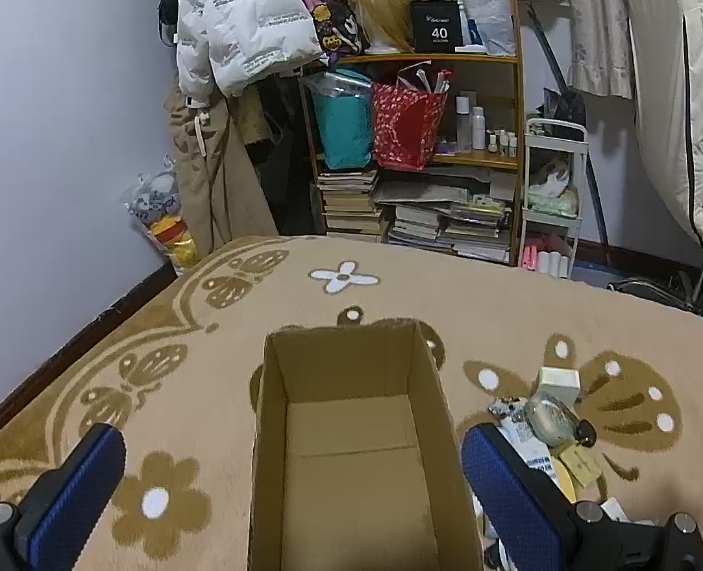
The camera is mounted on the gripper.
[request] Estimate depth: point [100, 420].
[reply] roughly 42.1 cm
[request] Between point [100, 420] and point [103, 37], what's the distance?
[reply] roughly 132.7 cm
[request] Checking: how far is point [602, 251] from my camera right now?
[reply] roughly 134.6 cm
